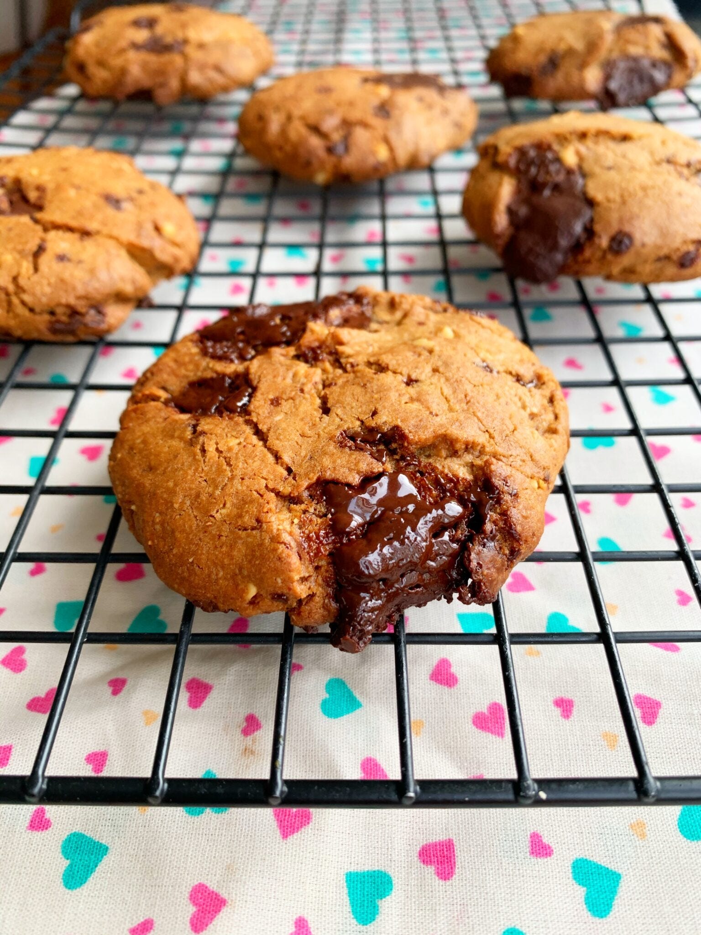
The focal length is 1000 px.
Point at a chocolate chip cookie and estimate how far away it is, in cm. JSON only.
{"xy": [341, 460], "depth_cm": 18.9}
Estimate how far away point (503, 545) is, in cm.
18.9
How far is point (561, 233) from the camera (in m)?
0.248
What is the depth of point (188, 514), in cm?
18.8
